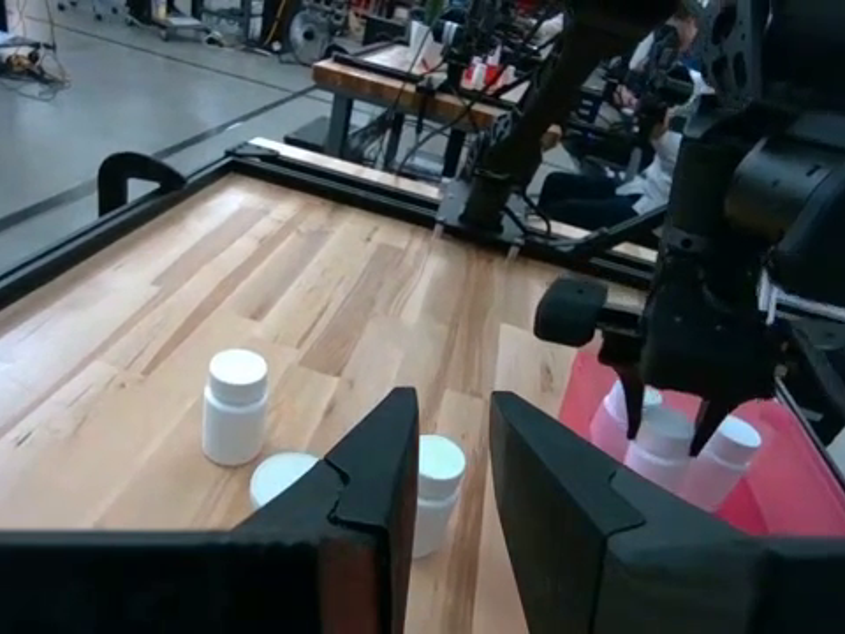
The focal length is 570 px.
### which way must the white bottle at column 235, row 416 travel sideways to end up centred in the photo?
right

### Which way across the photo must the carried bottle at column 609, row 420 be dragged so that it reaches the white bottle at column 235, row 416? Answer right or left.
left

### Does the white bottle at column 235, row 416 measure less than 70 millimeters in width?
yes

